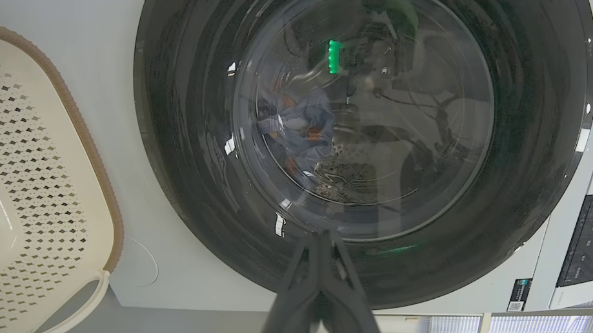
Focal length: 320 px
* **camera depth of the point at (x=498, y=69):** 288 mm
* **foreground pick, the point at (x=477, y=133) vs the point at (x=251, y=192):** The point at (x=477, y=133)
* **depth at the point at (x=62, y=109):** 378 mm
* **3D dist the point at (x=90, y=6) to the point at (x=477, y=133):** 434 mm
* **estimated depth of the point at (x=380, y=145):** 365 mm
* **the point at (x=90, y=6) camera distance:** 355 mm
